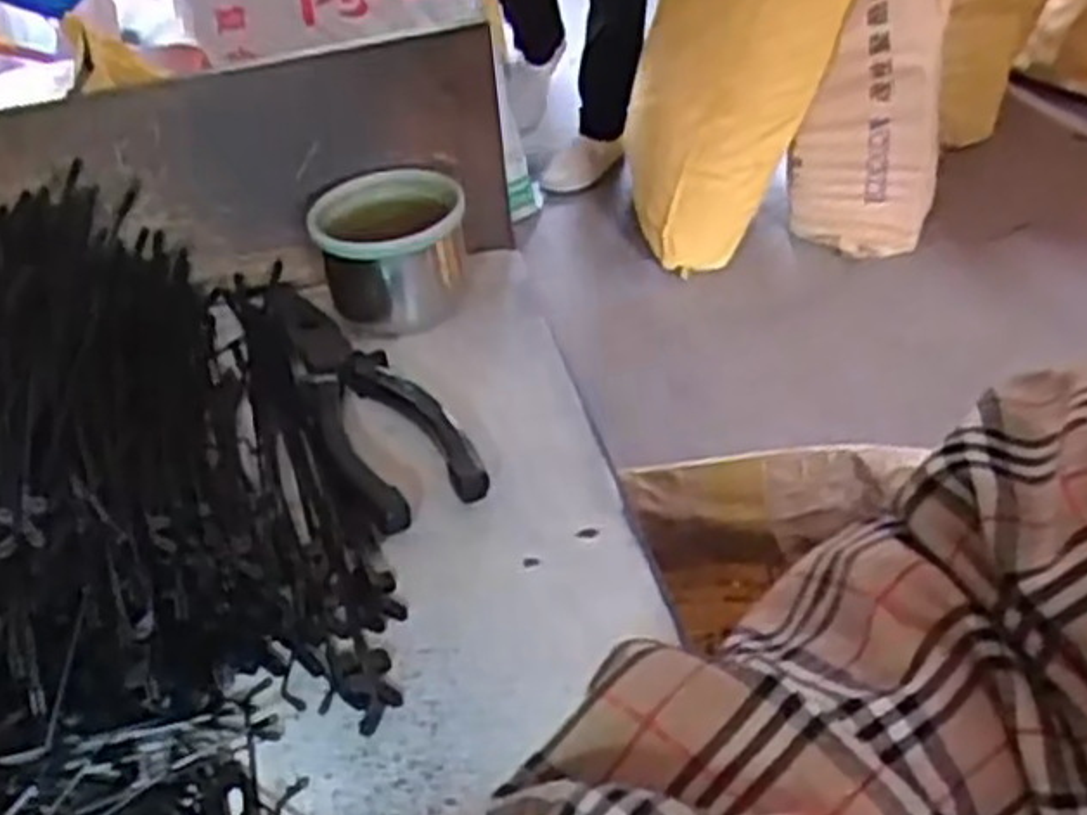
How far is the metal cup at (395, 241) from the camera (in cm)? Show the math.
Opposite edges: (388, 168), (387, 334)
Real size ≈ 7.6 cm
Size in pixels = sqrt((388 - 387)^2 + (334 - 168)^2) = 166 px
Focal length ≈ 1220 px
Distance = focal length * real size / size in pixels = 1220 * 7.6 / 166 = 55.9 cm
